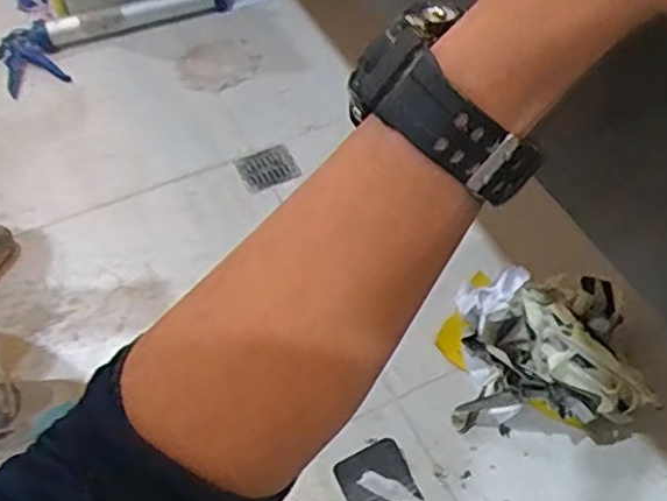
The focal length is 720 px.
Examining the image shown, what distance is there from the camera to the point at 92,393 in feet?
0.951

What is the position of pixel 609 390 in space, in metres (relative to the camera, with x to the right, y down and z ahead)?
(0.367, 0.186, 0.911)

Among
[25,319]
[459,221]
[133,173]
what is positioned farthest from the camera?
[133,173]

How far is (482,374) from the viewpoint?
103.4 cm

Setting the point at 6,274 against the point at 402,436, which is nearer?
the point at 402,436

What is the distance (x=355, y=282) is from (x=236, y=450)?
0.079m

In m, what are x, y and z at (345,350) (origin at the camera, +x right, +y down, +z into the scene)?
(0.005, 0.037, 0.265)

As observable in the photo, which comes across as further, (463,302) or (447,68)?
(463,302)

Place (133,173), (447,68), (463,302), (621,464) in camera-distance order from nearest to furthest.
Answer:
(447,68), (621,464), (463,302), (133,173)

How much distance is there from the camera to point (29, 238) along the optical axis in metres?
1.322

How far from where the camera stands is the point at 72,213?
137.8 cm

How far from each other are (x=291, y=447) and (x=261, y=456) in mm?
12

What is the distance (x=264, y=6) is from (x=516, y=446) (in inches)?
45.51

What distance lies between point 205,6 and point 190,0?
3.6 cm

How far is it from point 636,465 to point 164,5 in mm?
1440

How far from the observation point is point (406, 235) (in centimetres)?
24.8

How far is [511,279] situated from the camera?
0.993m

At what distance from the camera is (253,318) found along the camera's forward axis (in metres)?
0.256

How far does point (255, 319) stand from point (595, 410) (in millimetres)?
768

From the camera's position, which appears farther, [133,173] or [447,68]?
[133,173]

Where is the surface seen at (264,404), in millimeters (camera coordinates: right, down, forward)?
(-25, 57, 265)

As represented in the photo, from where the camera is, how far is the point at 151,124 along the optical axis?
1496 mm

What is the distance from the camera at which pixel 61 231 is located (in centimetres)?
133.7
